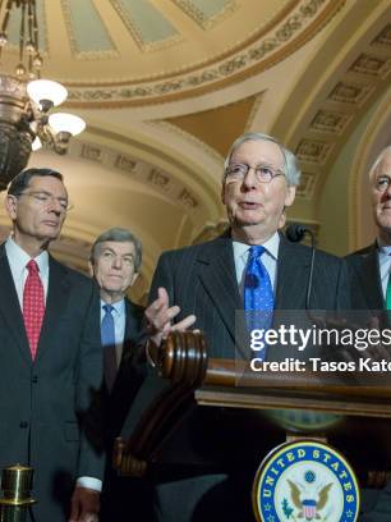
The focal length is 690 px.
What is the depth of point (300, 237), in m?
1.609
